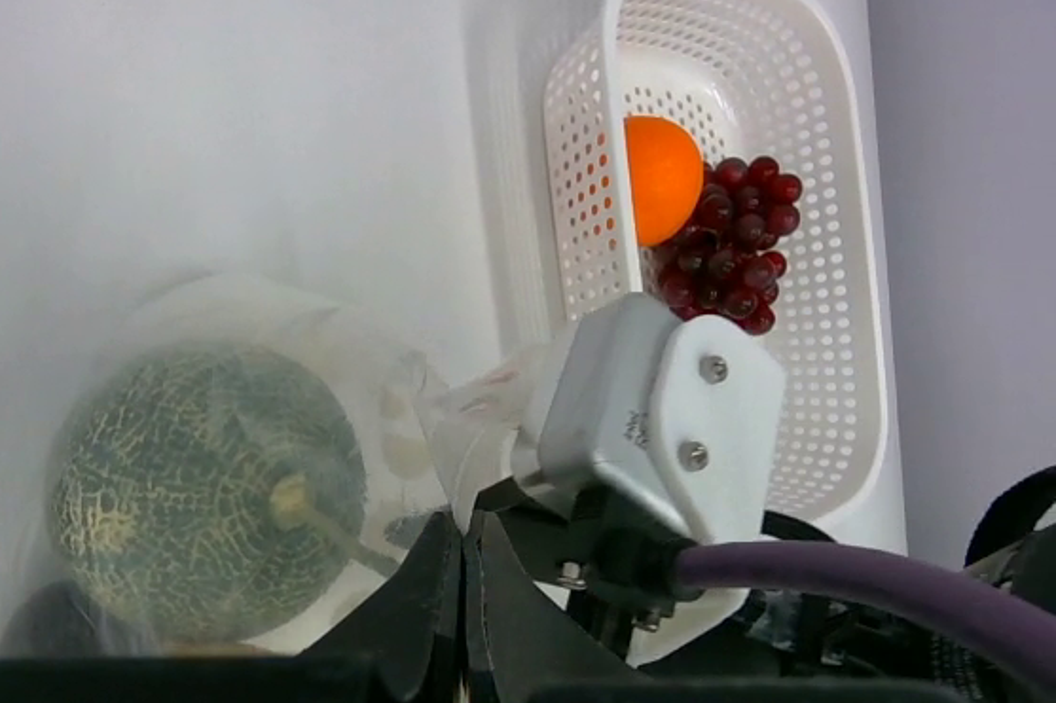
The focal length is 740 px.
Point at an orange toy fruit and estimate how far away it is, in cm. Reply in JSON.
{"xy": [662, 152], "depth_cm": 42.2}
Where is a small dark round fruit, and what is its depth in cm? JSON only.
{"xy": [783, 216], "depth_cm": 47.2}
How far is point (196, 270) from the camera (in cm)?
35.3
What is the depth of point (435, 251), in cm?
42.4
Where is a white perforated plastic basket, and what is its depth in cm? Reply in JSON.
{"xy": [738, 61], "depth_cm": 52.7}
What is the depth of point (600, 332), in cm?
14.7
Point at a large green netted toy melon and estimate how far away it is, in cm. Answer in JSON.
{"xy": [207, 497], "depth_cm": 25.1}
